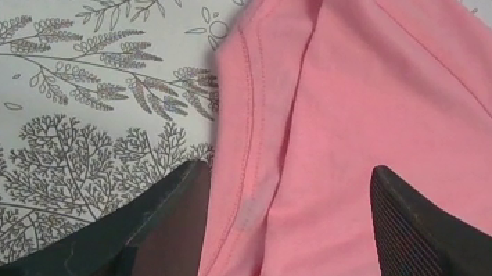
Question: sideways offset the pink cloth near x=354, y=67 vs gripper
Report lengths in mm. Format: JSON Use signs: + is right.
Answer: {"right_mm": 32}

